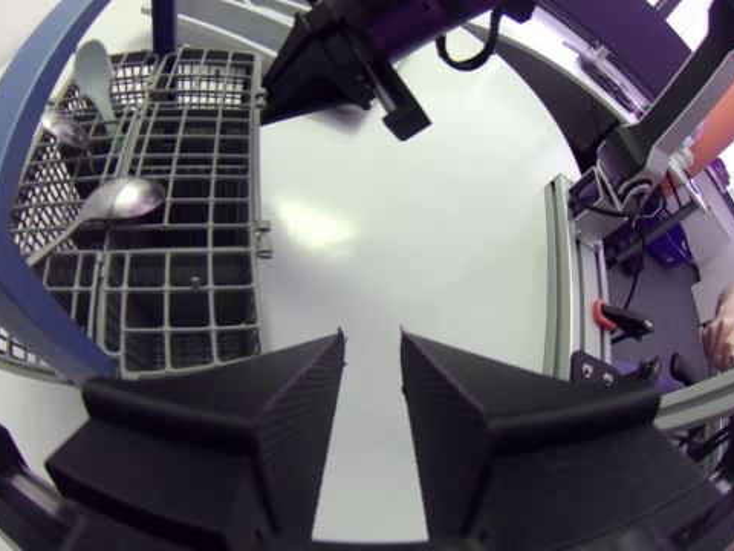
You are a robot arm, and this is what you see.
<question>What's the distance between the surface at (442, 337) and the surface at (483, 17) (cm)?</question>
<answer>108.0 cm</answer>
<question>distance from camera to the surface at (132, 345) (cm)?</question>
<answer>11.9 cm</answer>
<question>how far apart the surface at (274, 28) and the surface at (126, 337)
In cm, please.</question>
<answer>43.3 cm</answer>
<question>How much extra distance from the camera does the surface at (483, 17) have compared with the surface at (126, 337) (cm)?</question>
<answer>72.9 cm</answer>
